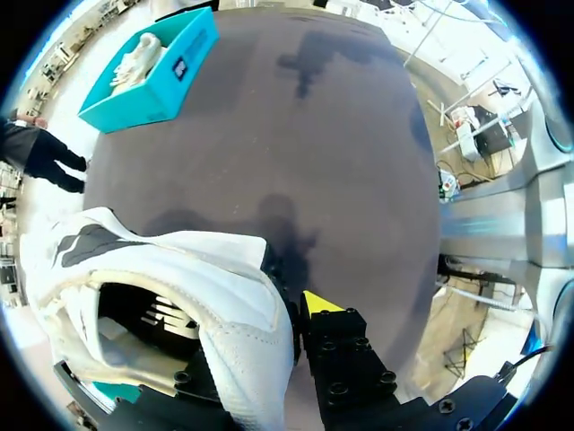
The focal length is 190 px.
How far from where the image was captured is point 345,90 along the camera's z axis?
0.368 meters

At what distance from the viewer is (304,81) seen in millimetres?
363

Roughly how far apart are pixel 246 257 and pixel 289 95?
389mm

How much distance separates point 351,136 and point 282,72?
9.26 inches

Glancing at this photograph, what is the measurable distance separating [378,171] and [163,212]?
0.451 meters

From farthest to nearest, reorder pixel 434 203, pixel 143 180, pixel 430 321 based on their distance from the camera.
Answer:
pixel 430 321 → pixel 434 203 → pixel 143 180

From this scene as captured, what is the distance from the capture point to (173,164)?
332 mm

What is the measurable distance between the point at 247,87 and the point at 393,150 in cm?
36.3

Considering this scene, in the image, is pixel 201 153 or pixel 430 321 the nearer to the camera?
pixel 201 153

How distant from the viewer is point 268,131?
34.8 centimetres

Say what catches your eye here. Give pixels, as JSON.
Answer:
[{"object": "shoe", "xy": [206, 296]}]

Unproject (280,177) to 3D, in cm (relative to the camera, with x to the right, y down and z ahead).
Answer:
(-1.0, -7.8, 34.3)

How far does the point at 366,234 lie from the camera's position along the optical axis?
34.6 cm

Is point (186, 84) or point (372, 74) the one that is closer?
point (186, 84)

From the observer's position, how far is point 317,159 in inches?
13.77

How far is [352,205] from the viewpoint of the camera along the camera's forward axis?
1.142 feet

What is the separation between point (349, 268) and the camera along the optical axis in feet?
1.115

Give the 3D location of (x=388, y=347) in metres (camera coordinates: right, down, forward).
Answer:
(0.251, 0.312, 0.333)
